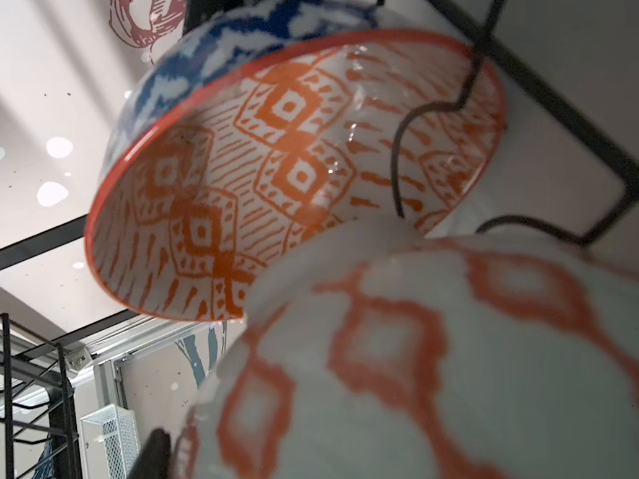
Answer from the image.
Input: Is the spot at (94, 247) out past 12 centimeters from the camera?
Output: No
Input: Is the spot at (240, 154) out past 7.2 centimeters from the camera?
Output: Yes
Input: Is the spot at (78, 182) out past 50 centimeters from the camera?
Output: No
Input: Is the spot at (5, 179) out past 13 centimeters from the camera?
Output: Yes
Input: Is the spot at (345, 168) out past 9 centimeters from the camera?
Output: Yes
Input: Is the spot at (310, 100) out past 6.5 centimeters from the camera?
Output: Yes
